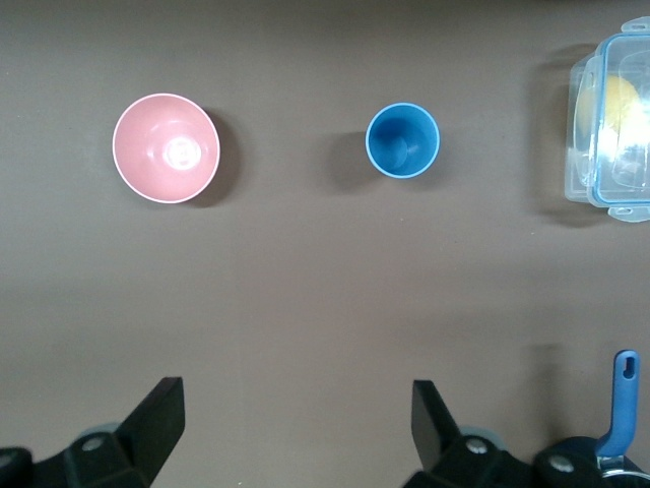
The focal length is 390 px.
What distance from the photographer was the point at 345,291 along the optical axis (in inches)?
22.40

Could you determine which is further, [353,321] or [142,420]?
[353,321]

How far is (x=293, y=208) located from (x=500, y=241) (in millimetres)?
299

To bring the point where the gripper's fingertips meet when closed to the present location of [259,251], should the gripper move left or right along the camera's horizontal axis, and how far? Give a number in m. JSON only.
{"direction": "left", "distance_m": 0.086}

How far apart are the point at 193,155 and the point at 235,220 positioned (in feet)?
0.341

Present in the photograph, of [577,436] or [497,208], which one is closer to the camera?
[497,208]

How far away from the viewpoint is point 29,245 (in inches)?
22.06

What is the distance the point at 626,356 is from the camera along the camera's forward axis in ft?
1.570

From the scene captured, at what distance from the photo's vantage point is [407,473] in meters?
0.605

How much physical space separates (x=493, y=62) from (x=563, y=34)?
10.0 cm

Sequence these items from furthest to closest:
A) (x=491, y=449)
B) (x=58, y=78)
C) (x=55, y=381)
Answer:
(x=55, y=381) > (x=58, y=78) > (x=491, y=449)

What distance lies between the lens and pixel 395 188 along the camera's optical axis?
552mm

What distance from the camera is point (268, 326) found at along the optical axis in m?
0.575

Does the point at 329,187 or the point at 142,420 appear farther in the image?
the point at 329,187

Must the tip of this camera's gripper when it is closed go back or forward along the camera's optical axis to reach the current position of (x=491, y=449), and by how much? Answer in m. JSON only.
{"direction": "back", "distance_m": 0.062}

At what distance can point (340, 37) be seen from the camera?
52.6cm

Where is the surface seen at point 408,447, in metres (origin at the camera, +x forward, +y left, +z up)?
(0.599, -0.125, -0.310)

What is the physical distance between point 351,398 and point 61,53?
0.634m

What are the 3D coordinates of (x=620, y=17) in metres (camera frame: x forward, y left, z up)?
(0.523, -0.392, 0.305)

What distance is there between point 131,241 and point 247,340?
219 millimetres

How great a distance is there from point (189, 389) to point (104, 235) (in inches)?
10.19

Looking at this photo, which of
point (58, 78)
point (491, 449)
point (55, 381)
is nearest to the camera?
point (491, 449)

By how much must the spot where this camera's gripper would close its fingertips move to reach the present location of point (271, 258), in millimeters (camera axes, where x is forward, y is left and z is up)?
(400, 69, 41)

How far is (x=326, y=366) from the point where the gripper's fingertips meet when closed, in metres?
0.436

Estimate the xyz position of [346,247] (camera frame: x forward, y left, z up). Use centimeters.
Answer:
(56.2, -2.7, -0.3)

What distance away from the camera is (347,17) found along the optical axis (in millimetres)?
523

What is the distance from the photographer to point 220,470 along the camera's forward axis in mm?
604
